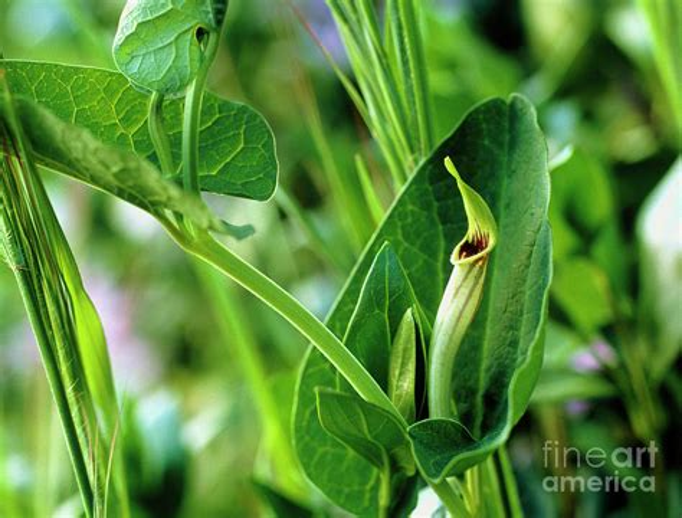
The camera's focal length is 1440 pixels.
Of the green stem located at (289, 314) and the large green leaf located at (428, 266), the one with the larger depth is the large green leaf.
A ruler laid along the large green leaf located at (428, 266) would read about 3 inches.
